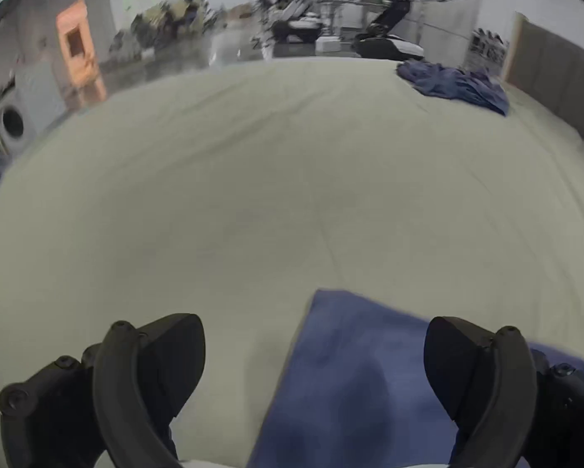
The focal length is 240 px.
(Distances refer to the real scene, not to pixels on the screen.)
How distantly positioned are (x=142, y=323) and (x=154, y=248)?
0.214ft

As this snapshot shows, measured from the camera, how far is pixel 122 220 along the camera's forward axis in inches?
7.99

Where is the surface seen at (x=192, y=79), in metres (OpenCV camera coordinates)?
(-0.258, -0.372, 0.474)

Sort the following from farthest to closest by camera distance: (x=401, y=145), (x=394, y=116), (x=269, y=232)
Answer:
1. (x=394, y=116)
2. (x=401, y=145)
3. (x=269, y=232)

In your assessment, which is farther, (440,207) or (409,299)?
(440,207)

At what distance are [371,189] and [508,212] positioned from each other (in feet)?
0.54

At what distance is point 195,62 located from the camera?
2.66 metres

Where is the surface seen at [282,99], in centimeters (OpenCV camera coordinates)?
(-2.0, -22.0, 35.0)

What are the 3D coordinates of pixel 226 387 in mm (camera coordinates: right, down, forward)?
(-40, 91, 120)

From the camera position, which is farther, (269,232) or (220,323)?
(269,232)

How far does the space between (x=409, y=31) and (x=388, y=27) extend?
1303 mm

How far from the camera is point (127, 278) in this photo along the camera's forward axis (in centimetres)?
16.4

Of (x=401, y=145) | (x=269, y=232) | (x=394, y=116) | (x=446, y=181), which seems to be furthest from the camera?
(x=394, y=116)

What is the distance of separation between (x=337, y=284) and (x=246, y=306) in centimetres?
6.2

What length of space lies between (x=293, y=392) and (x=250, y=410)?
0.03m

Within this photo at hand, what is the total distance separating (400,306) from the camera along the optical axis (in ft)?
0.48

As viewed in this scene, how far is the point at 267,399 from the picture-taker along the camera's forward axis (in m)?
0.12

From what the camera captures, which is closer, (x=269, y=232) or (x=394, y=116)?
(x=269, y=232)

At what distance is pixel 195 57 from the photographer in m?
2.85

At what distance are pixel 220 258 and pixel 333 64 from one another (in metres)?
0.58

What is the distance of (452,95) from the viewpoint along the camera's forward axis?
0.38 metres

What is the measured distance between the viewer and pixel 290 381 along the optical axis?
0.398ft

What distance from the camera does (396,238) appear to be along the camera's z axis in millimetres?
179
